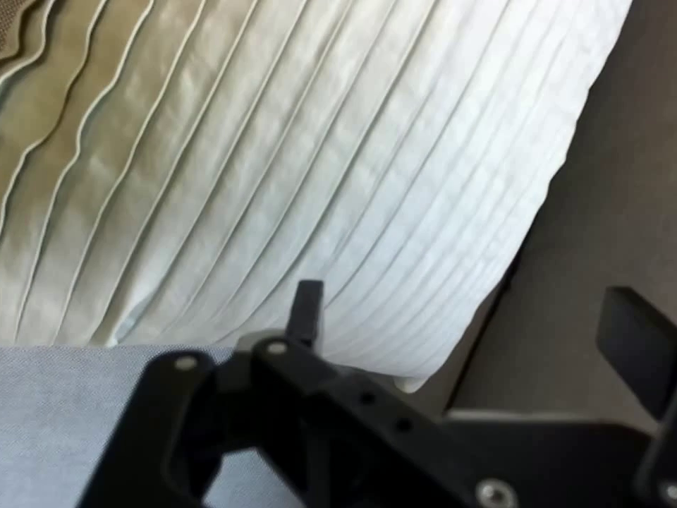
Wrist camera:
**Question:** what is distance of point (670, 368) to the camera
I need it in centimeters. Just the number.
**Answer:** 12.3

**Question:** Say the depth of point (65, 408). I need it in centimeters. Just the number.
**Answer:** 29.1

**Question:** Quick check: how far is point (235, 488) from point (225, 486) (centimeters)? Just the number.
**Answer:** 0.9

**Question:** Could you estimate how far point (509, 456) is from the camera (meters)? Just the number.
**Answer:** 0.082

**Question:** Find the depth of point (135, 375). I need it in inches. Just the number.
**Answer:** 11.9

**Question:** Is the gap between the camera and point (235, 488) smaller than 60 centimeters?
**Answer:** Yes

